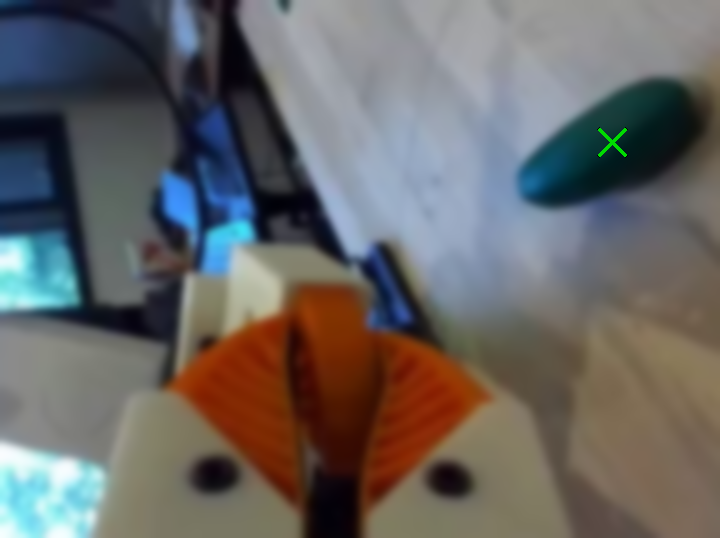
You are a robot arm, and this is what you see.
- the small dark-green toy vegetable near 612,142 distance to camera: 10 inches
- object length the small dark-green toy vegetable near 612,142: 3 inches
